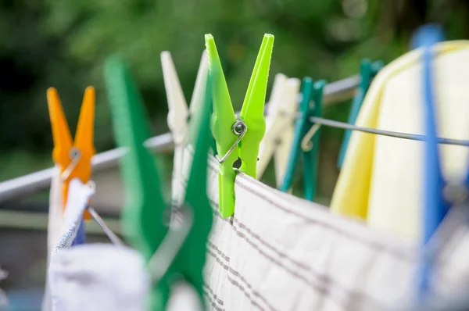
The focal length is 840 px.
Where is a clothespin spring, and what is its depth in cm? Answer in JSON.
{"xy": [239, 133], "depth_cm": 31.6}
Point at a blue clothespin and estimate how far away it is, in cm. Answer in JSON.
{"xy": [431, 156], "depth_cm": 22.9}
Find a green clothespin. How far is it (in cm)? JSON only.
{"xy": [137, 170], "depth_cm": 24.4}
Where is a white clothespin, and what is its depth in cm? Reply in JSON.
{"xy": [181, 111], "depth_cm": 40.2}
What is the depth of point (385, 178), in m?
0.39
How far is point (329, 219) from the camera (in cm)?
25.3
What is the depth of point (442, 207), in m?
0.23
